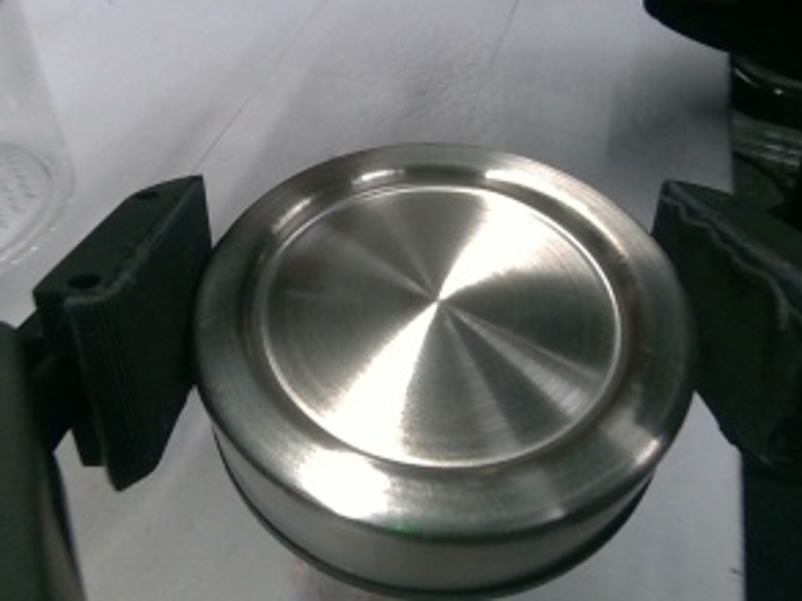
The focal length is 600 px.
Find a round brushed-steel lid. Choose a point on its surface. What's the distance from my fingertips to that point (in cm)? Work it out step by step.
Where the fingertips would meet: at (419, 246), depth ≈ 10.8 cm
Round brushed-steel lid: at (443, 319), depth ≈ 8.6 cm
Ahead = object depth − fingertip depth = 8.6 − 10.8 = -2.2 cm
Right of the fingertips ≈ 0.3 cm
Down from the fingertips ≈ 1.2 cm
Total distance = √(ahead² + right² + down²) = √((-2.2)² + 0.3² + 1.2²) = 2.5 cm
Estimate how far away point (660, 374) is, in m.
0.079
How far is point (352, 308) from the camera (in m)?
0.088
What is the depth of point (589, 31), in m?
0.296
